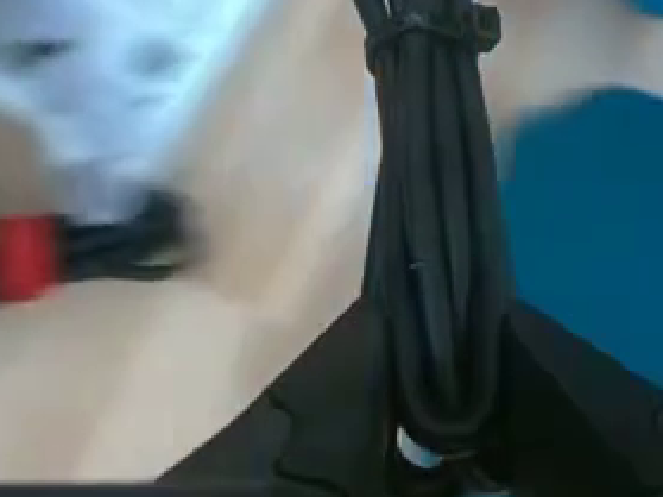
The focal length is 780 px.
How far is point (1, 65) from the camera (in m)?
0.259
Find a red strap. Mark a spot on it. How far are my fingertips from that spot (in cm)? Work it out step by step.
Where the fingertips would meet: pixel (442, 326), depth ≈ 10.9 cm
Red strap: pixel (22, 236), depth ≈ 24.5 cm
Ahead = object depth - fingertip depth = 24.5 - 10.9 = 13.6 cm
Right of the fingertips ≈ -12.0 cm
Down from the fingertips ≈ -0.5 cm
Distance = sqrt(ahead^2 + right^2 + down^2) = sqrt(13.6^2 + (-12.0)^2 + (-0.5)^2) = 18.1 cm
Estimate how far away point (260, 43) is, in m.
0.300
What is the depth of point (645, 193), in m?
0.354
